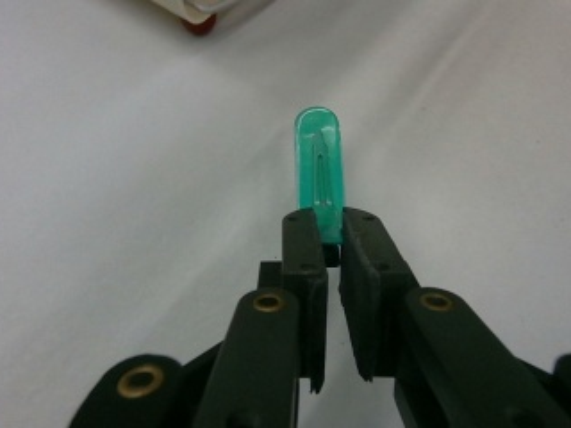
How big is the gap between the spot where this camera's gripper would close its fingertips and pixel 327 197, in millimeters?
13

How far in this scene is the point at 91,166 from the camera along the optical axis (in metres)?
0.155

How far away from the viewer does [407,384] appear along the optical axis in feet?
0.227

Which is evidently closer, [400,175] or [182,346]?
[182,346]

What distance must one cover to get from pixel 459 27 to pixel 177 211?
16.0cm

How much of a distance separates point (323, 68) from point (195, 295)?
0.375 feet

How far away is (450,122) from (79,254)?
153 millimetres

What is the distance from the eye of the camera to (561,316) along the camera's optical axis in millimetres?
123

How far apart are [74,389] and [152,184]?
0.073 metres

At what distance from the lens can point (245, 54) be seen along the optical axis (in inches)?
7.15

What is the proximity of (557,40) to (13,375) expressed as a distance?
0.259m

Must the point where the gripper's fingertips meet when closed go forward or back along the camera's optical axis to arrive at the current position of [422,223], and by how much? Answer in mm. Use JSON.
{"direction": "forward", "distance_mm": 26}

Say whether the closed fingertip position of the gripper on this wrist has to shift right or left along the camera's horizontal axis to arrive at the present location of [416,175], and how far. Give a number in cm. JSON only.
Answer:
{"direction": "right", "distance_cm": 3.8}

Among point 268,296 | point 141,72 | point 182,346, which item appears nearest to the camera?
point 268,296

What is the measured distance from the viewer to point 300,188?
11.8 cm

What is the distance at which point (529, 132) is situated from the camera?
156mm

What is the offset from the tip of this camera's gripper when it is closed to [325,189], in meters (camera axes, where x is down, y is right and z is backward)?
(-0.015, -0.001, -0.001)

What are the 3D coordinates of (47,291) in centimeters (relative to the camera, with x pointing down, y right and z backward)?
(2.6, -8.0, -13.2)

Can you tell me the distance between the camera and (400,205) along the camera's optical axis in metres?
0.143

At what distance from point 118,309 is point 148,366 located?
0.076 m

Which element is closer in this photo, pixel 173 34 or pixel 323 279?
pixel 323 279

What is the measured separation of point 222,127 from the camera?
16.3 centimetres

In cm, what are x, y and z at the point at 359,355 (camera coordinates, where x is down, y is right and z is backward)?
(2.9, 1.5, -7.9)

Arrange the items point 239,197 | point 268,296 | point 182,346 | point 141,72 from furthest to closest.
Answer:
point 141,72 → point 239,197 → point 182,346 → point 268,296

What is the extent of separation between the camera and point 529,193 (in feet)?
0.471

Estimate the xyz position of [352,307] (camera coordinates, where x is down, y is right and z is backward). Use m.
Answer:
(0.021, 0.015, -0.086)

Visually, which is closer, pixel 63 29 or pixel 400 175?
pixel 400 175
